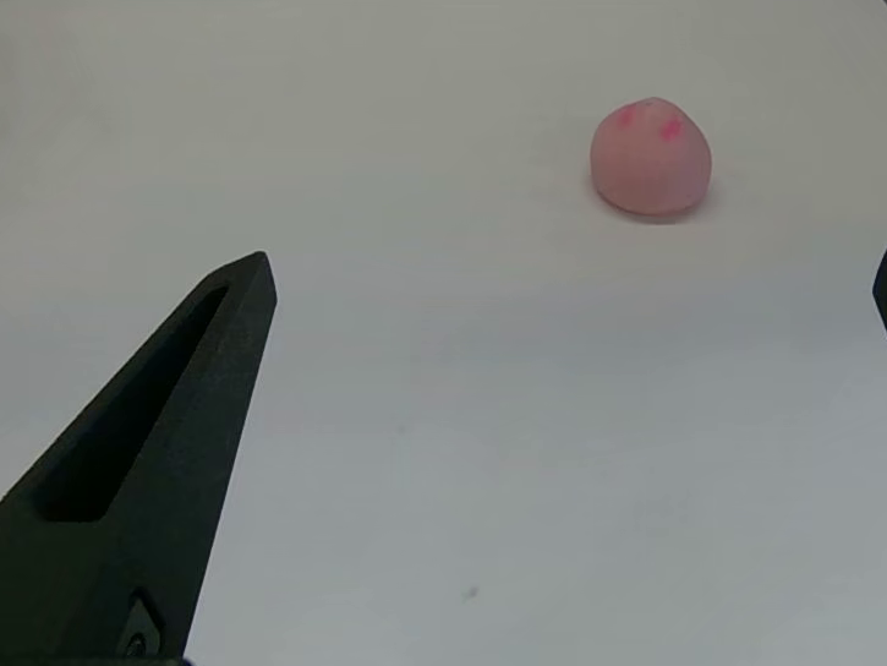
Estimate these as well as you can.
Question: the peach how wide
Give it in centimetres.
Answer: roughly 6.0 cm

Question: From where this photo was taken, how far away is the peach? Give it in centimetres.
Answer: roughly 38.0 cm

